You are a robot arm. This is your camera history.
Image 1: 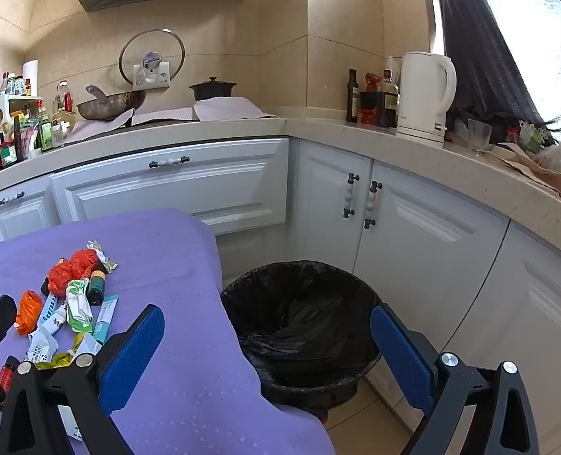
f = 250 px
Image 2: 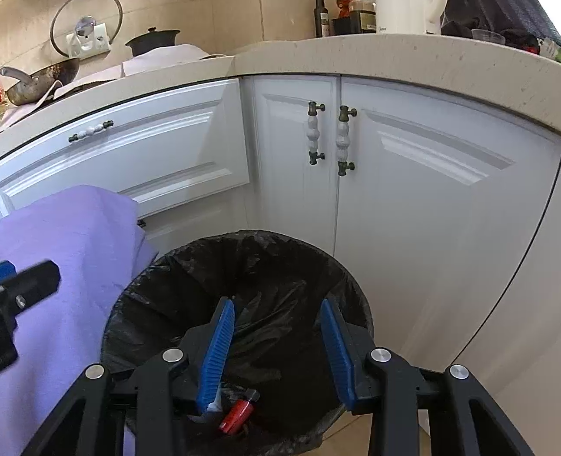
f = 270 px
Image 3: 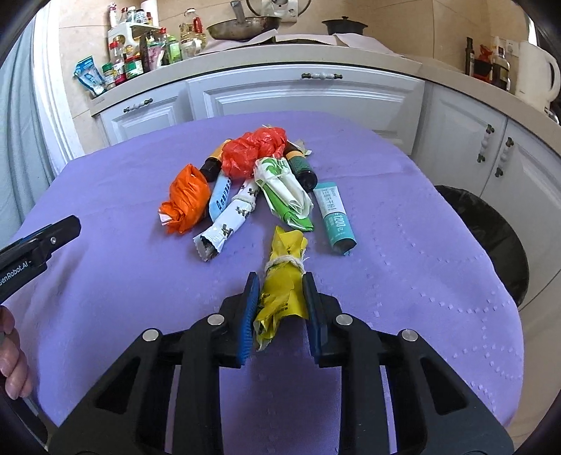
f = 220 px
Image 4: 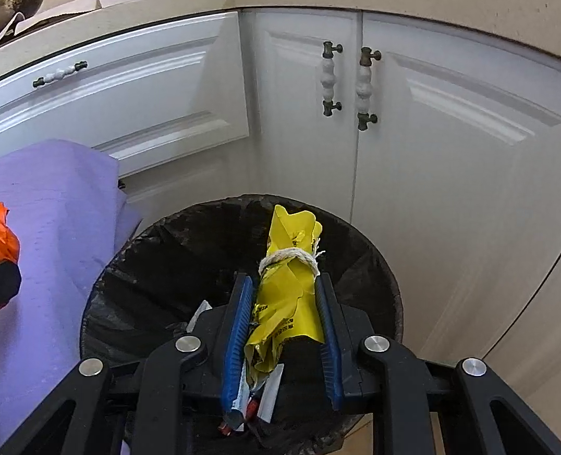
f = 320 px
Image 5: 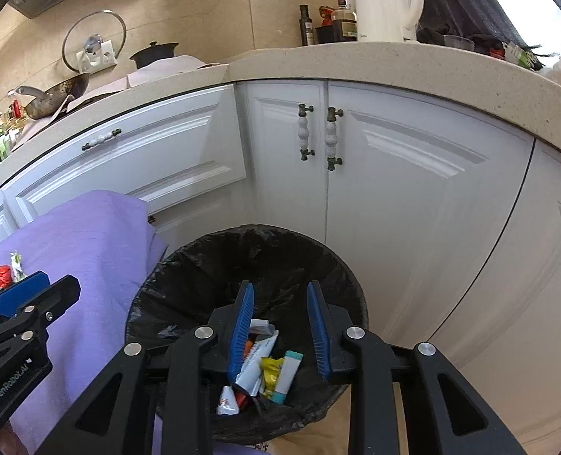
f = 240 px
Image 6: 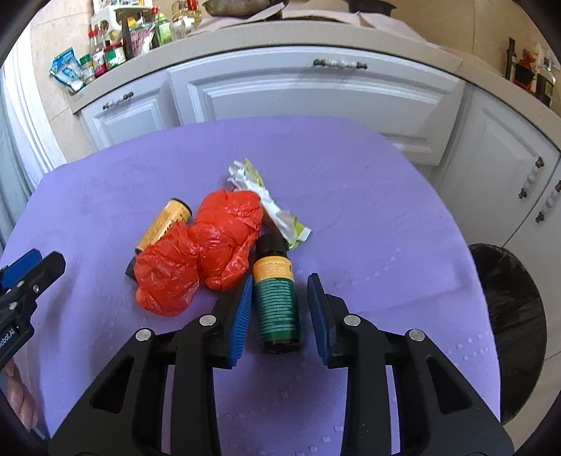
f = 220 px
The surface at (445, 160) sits 54 cm from the camera.
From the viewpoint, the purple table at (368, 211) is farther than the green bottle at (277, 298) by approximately 6 cm.
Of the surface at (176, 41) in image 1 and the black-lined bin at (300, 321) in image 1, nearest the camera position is the black-lined bin at (300, 321) in image 1.
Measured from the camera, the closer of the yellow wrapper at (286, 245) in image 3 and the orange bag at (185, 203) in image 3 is the yellow wrapper.
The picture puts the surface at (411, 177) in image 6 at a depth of 19 cm.
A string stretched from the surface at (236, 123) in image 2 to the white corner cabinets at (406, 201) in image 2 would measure 50 cm.
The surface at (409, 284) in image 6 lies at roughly 12 cm from the camera.
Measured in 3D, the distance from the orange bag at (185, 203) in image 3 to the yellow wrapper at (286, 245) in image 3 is 9 cm.
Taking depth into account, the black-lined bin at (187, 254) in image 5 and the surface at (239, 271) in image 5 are 8 cm apart.
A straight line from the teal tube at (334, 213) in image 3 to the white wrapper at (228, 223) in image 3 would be 8 cm long.
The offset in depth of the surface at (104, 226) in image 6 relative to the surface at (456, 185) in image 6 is -34 cm.
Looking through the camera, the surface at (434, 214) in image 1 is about 42 cm away.
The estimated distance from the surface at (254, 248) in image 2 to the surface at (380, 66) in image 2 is 28 cm.
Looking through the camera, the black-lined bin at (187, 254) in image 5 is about 32 cm away.
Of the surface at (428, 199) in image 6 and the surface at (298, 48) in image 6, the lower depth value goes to the surface at (428, 199) in image 6.
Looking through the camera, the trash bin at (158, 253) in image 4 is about 33 cm away.
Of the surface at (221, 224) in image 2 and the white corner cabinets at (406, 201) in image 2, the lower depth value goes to the white corner cabinets at (406, 201) in image 2.
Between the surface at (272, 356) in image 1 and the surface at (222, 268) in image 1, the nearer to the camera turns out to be the surface at (272, 356) in image 1.
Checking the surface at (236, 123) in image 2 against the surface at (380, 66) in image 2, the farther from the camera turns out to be the surface at (236, 123) in image 2.
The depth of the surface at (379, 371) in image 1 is 64 cm.
